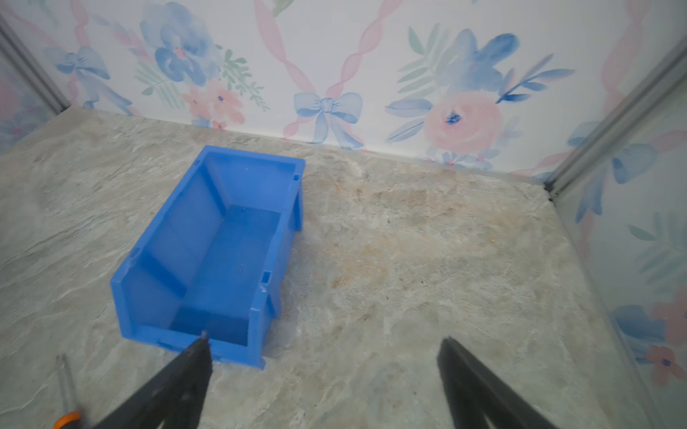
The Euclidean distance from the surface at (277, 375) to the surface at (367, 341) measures 4.6 inches.
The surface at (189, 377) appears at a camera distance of 3.1 inches.
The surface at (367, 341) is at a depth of 12.3 inches.
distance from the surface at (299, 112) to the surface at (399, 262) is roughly 13.7 inches
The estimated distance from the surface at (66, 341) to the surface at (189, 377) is 15.0 inches.
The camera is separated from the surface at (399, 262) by 15.0 inches.
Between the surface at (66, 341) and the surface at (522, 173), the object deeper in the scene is the surface at (522, 173).
